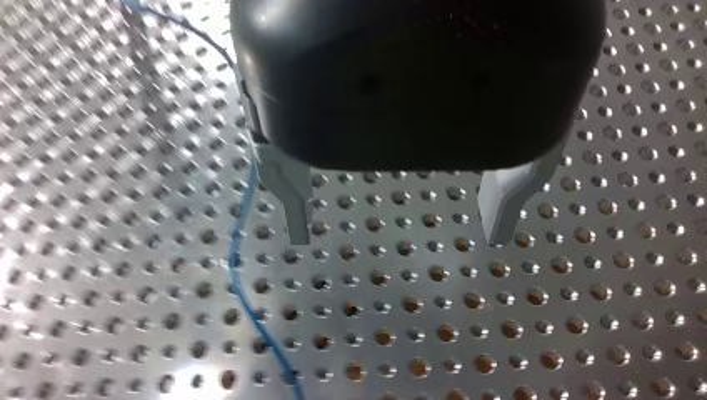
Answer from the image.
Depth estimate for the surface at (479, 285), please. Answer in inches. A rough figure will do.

~9 in

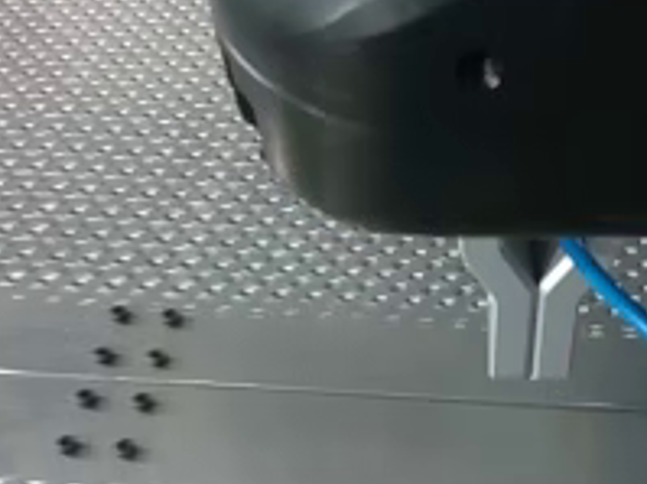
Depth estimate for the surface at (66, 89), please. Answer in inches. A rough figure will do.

~30 in

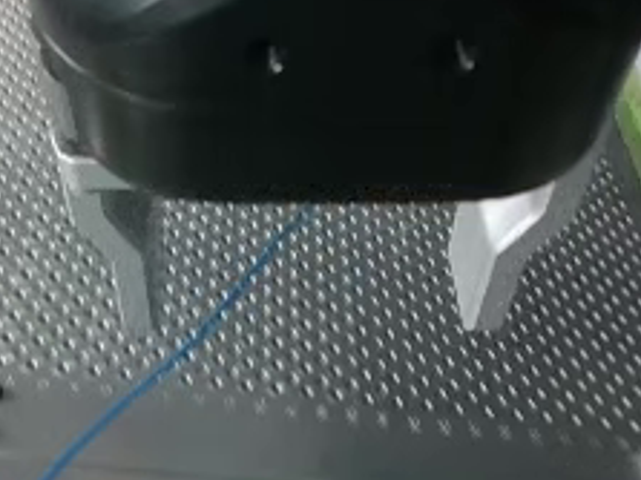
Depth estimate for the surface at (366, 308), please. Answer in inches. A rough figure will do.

~25 in

